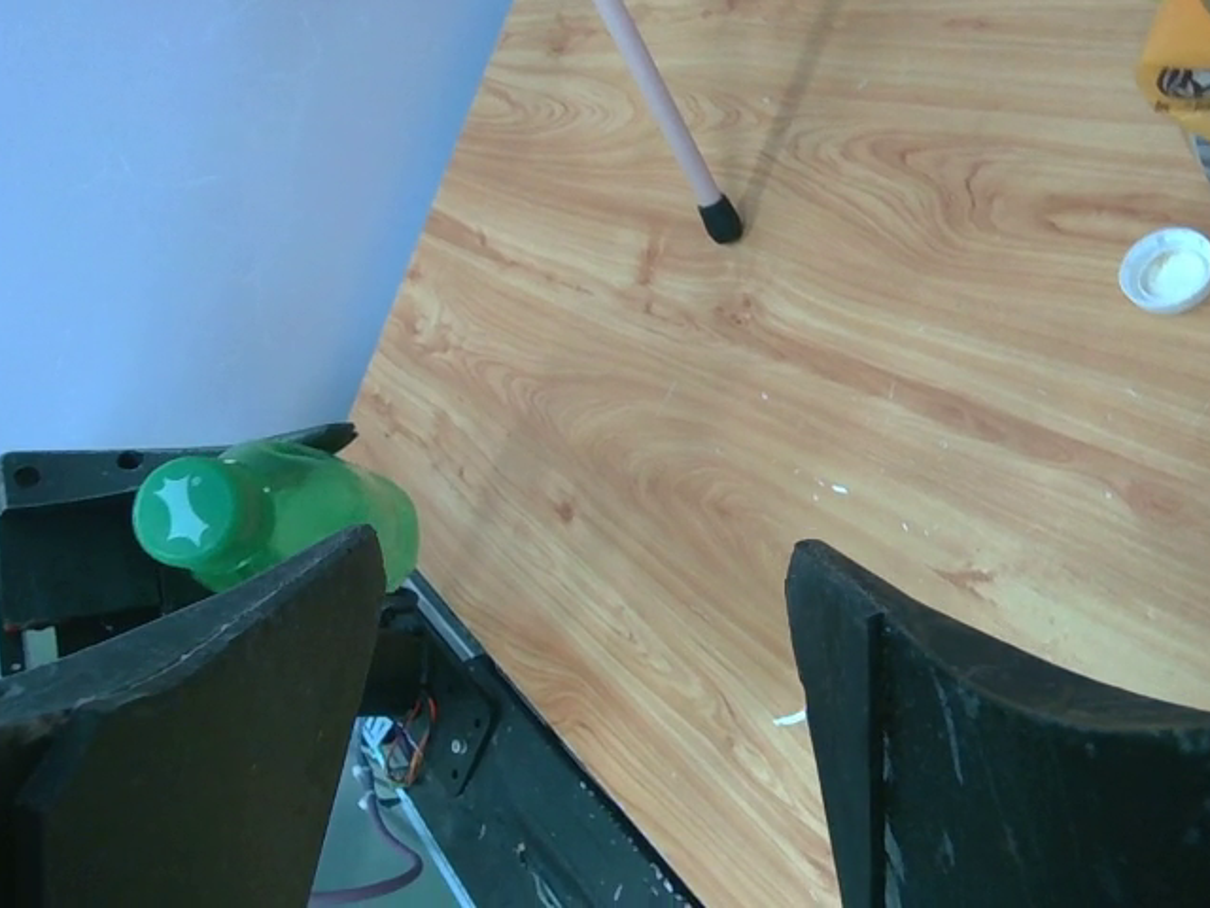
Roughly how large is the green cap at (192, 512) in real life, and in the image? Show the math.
True size ≈ 3.2 cm
Endpoints: (136, 493), (258, 534)
Apparent size = √((258 − 136)² + (534 − 493)²) = 129 px
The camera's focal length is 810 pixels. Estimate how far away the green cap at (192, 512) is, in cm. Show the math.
Depth = focal length × true size ÷ apparent size = 810 × 3.2 ÷ 129 = 20.1 cm
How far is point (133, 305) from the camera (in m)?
0.672
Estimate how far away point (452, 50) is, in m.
0.736
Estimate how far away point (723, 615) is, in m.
0.423
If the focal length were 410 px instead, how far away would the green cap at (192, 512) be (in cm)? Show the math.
Depth = focal length × true size ÷ apparent size = 410 × 3.2 ÷ 129 = 10.2 cm
